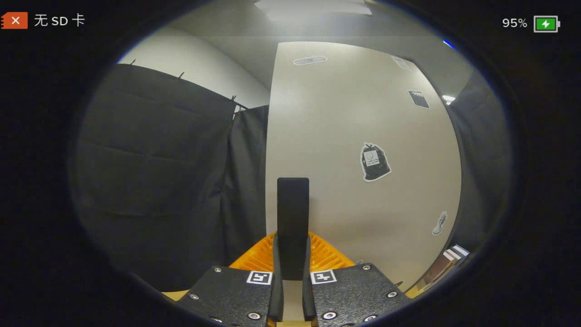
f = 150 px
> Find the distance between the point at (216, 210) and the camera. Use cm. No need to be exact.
About 85cm
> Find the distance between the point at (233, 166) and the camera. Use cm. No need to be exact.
About 88cm
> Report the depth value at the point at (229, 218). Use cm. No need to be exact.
About 86cm
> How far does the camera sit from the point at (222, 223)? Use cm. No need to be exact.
About 87cm
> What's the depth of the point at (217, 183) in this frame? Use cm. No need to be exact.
About 88cm
